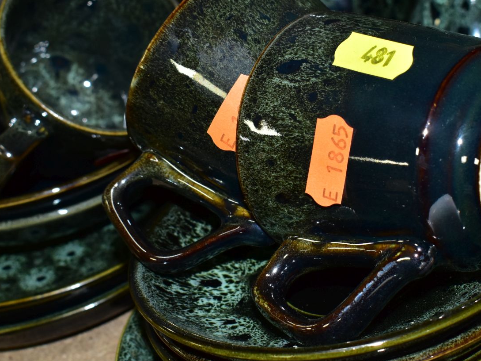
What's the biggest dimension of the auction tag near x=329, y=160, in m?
0.024 m
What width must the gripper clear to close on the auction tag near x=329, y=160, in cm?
1.0 cm
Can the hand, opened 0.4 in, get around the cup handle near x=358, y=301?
no
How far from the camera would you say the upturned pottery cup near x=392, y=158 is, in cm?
30.3 cm
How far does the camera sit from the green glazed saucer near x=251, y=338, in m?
0.329 m
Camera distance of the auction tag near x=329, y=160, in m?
0.313 m
